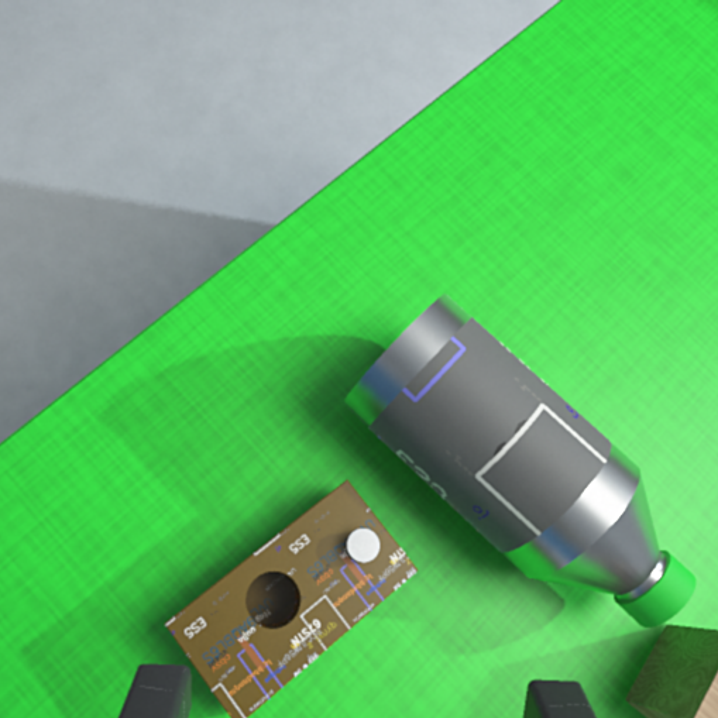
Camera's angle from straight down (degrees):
20
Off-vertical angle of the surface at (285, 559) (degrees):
90
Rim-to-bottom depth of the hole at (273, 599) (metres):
0.026
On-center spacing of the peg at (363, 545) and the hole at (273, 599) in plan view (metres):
0.040
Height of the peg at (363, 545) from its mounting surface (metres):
0.006
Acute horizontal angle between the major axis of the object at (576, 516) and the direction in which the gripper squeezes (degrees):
41
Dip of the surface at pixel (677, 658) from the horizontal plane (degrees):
90
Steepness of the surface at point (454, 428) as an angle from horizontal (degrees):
34
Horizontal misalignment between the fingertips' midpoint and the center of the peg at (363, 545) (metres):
0.042
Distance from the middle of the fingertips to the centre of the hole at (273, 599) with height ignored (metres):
0.015
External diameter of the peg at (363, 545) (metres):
0.013
